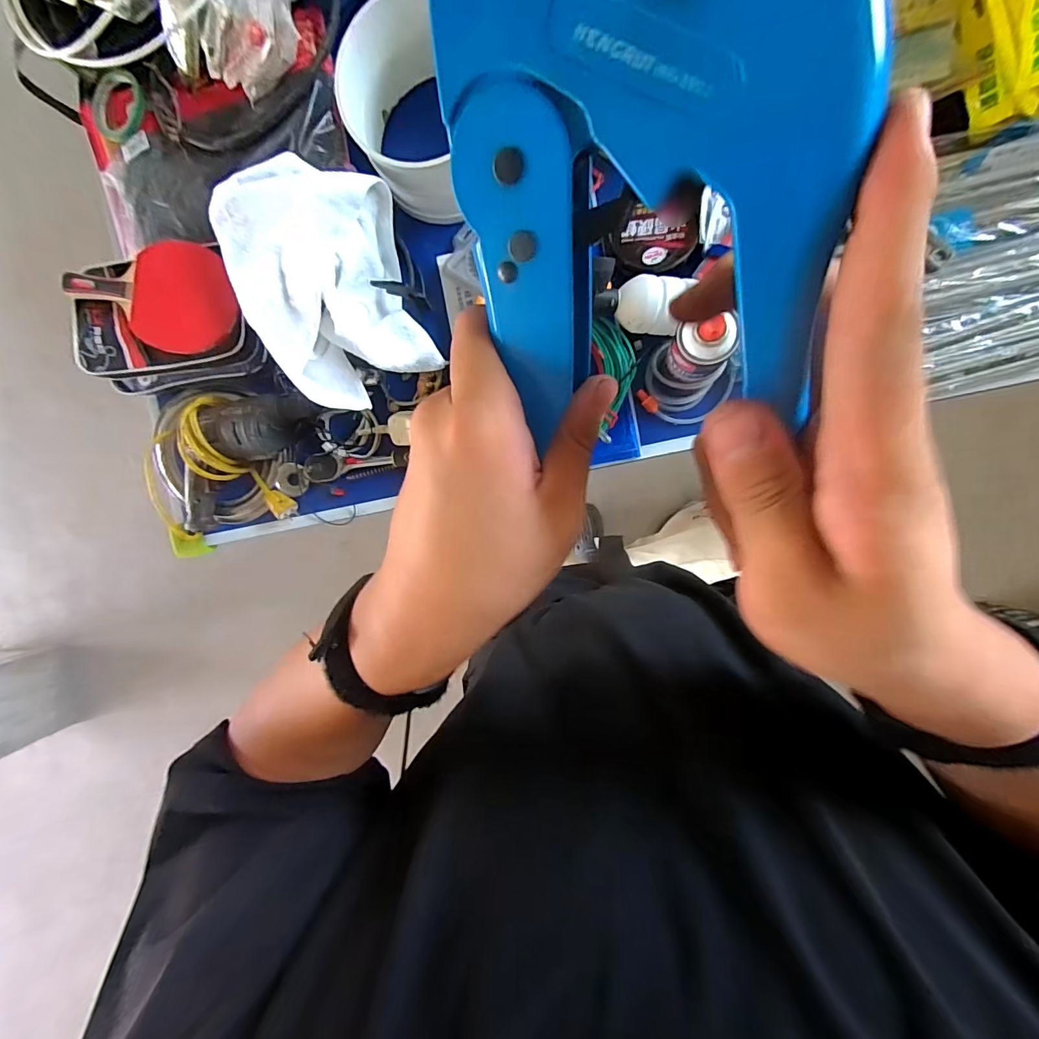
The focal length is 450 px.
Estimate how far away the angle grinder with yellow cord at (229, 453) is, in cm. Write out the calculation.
Edge pixels: (159, 420), (317, 420)
Real span ≈ 23.5 cm
Span in the image = 317 - 159 = 158 px
Depth = focal length * real span / span in the image = 450 * 23.5 / 158 = 66.9 cm
